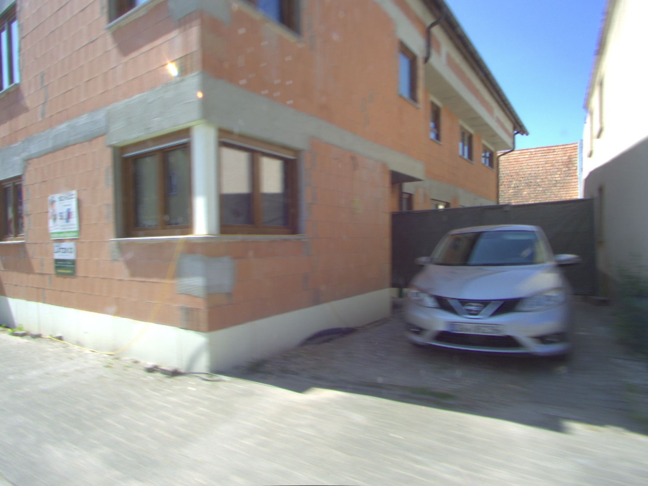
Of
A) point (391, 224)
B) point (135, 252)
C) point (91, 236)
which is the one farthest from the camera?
point (391, 224)

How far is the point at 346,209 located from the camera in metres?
6.84

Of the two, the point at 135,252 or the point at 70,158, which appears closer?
the point at 135,252

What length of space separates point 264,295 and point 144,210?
2107 mm

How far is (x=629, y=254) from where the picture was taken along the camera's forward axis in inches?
244

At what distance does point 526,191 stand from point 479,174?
1989cm

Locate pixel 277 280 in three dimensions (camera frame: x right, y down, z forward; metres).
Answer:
(-0.63, 0.49, 5.35)

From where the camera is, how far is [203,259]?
4.33m

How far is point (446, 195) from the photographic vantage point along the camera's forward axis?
14.0 meters

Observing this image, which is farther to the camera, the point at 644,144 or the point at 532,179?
the point at 532,179

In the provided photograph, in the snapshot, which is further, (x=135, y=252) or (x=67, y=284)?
(x=67, y=284)

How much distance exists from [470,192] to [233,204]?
10.4 metres

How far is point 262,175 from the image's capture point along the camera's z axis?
5.39 m

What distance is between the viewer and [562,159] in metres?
35.0

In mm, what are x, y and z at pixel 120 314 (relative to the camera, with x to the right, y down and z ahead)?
(-2755, 928, 5287)

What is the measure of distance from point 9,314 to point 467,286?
840 centimetres

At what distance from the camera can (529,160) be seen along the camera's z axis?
1439 inches

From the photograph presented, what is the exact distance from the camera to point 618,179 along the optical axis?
7271mm

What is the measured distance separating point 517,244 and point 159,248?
4.92 meters

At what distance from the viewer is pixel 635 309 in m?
5.06

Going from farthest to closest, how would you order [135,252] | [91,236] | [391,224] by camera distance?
1. [391,224]
2. [91,236]
3. [135,252]

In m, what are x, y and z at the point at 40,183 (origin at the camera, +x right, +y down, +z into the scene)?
(-4.84, -0.97, 6.63)

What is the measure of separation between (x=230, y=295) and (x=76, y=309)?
10.1 feet
